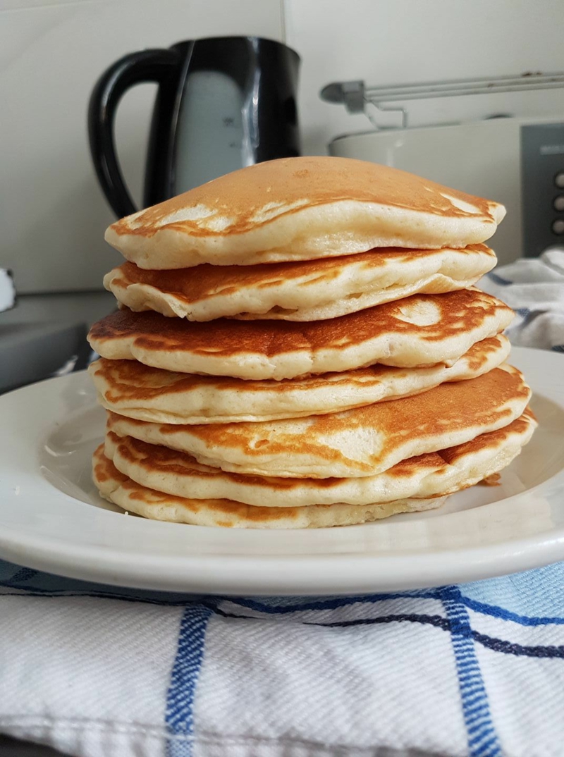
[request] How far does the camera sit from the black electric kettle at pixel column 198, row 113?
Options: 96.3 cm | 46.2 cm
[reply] 96.3 cm
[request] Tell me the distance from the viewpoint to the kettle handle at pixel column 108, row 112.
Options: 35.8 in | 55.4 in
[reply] 35.8 in
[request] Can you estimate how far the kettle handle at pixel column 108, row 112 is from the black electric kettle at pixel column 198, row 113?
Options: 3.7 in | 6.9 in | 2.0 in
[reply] 3.7 in
